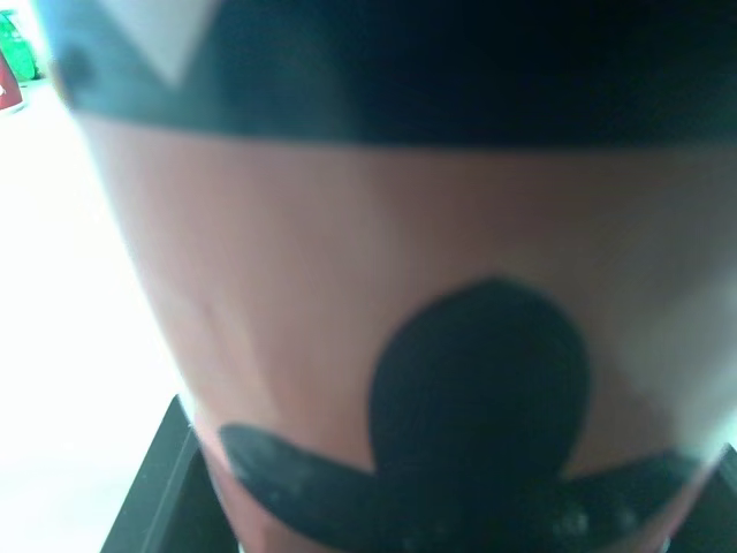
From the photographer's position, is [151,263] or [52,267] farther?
[52,267]

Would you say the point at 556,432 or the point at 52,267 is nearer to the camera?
the point at 556,432

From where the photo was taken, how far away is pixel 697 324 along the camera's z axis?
5.7 centimetres

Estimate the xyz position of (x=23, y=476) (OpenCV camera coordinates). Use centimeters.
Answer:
(-9.4, 5.5, 12.2)

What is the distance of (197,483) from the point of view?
0.235ft

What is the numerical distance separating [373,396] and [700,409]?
48mm

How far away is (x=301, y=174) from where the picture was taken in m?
0.050

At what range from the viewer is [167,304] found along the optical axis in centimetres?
7.0

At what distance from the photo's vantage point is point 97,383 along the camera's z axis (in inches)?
5.92

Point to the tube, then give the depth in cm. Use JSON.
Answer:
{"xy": [380, 230], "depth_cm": 5.1}

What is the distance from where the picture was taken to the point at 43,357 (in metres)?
0.163

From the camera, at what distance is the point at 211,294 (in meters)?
0.063

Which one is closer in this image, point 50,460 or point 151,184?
point 151,184

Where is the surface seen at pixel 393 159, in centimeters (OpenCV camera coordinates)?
(0.2, -1.2, 4.8)

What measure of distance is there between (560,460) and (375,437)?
0.085 ft

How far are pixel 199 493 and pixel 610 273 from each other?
6.8 centimetres

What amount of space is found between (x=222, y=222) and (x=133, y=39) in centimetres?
2.2

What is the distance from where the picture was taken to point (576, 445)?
0.203 ft
